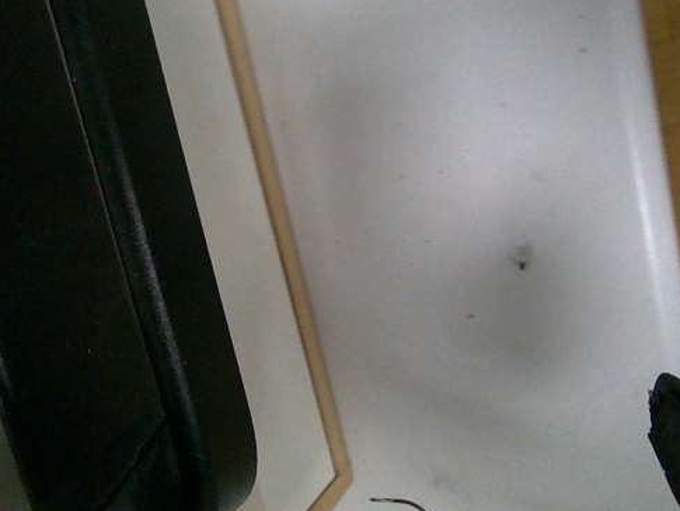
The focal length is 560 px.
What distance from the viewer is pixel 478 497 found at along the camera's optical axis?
0.25 meters

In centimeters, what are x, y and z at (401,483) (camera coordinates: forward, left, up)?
(27.2, -3.0, -11.2)

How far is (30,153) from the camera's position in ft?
0.29

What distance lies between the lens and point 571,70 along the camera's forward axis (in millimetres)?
197

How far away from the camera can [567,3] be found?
0.19 m

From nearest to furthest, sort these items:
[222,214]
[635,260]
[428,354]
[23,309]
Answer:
1. [23,309]
2. [635,260]
3. [222,214]
4. [428,354]

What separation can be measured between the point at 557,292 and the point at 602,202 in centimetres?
3.8

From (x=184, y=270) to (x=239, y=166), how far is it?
154 millimetres

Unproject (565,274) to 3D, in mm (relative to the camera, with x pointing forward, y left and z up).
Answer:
(213, -87, -7)

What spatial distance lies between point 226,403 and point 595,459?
189 mm

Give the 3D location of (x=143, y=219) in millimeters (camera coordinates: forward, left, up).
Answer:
(87, 30, 5)

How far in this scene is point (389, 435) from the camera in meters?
0.27

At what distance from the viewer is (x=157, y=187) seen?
0.293 ft

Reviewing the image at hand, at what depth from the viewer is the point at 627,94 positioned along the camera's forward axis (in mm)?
191

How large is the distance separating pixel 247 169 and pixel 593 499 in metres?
0.20

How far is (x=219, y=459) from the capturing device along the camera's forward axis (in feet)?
0.30

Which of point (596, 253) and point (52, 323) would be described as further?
point (596, 253)

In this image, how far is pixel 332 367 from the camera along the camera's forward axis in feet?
0.90

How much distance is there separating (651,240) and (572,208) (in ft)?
0.10

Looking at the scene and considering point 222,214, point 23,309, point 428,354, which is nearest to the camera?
point 23,309

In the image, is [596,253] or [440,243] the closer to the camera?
[596,253]

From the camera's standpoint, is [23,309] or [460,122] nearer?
[23,309]
